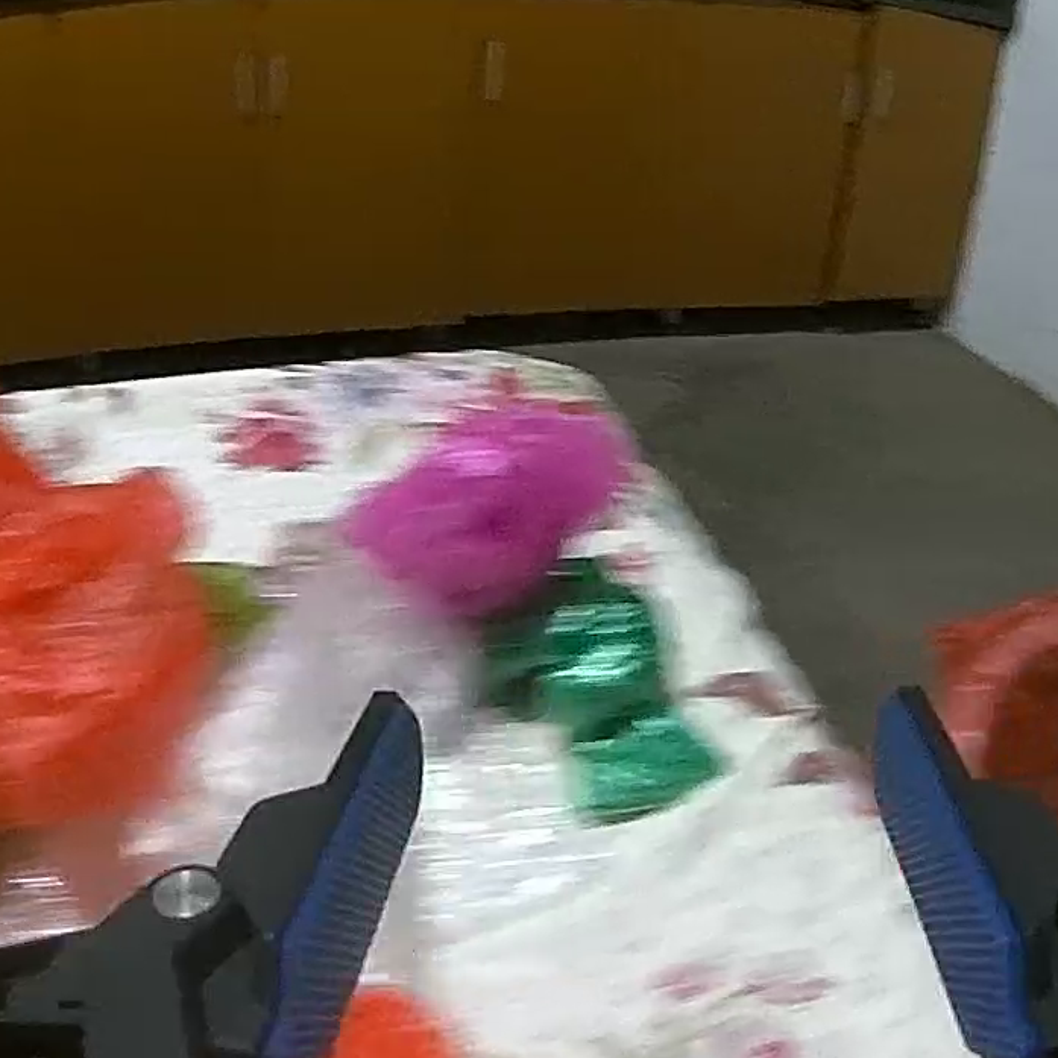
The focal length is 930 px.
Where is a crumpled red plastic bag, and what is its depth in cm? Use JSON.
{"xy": [5, 617], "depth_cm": 20.3}
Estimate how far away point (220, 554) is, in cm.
34.7
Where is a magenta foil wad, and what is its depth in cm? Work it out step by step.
Location: (491, 503)
Endpoints: (403, 589), (587, 406)
Span in pixels = √((587 - 403)² + (589 - 406)²) = 260 px
Actual span ≈ 8.0 cm
Depth = focal length · actual span / span in pixels = 930 · 8.0 / 260 = 28.6 cm
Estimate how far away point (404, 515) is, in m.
0.267
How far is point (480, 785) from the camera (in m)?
0.264
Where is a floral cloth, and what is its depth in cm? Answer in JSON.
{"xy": [627, 950], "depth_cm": 22.0}
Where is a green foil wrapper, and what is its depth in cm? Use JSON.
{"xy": [620, 708], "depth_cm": 27.4}
